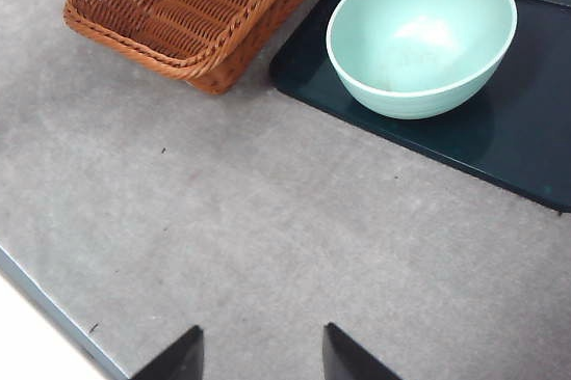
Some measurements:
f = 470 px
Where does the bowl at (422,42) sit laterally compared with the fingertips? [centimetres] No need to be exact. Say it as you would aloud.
Right thirteen centimetres

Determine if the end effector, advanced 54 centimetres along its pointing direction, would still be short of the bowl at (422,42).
No

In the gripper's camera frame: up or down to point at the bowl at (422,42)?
Up

